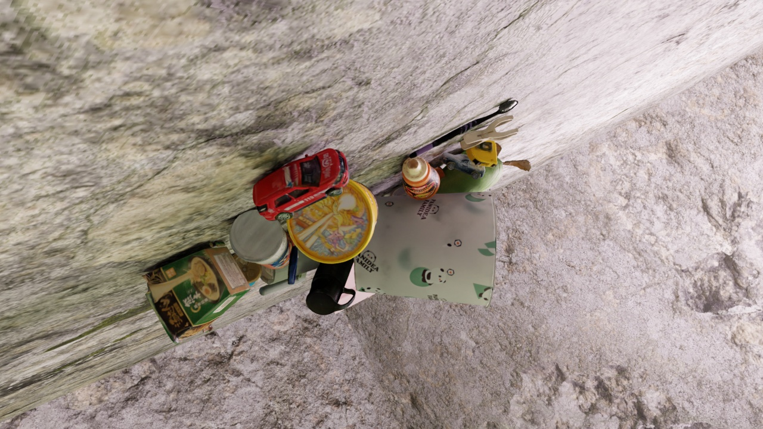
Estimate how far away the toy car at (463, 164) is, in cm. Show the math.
Opposite edges: (442, 155), (484, 172)
Actual size across the view: about 8.5 cm
Size in pixels = sqrt((484 - 442)^2 + (172 - 155)^2) = 45 px
Focal length: about 550 px
Depth = focal length * actual size / size in pixels = 550 * 8.5 / 45 = 103.9 cm
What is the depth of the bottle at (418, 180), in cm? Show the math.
Opposite edges: (420, 156), (420, 200)
Actual size across the view: about 7.4 cm
Size in pixels = 200 - 156 = 44 px
Depth = focal length * actual size / size in pixels = 550 * 7.4 / 44 = 92.5 cm
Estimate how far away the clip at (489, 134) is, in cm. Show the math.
Opposite edges: (463, 149), (517, 128)
Actual size across the view: about 10.2 cm
Size in pixels = sqrt((517 - 463)^2 + (149 - 128)^2) = 58 px
Depth = focal length * actual size / size in pixels = 550 * 10.2 / 58 = 96.7 cm
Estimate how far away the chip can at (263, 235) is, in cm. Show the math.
Opposite edges: (229, 240), (289, 240)
Actual size across the view: about 9.1 cm
Size in pixels = 289 - 229 = 60 px
Depth = focal length * actual size / size in pixels = 550 * 9.1 / 60 = 83.4 cm
